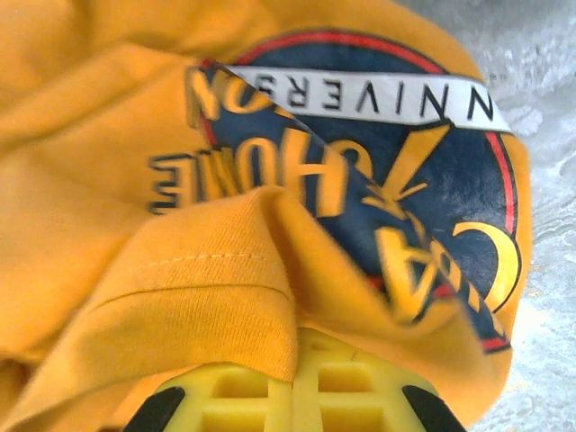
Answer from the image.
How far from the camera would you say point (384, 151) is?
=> 5.6 inches
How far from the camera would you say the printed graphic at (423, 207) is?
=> 5.6 inches
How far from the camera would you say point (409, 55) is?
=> 5.1 inches
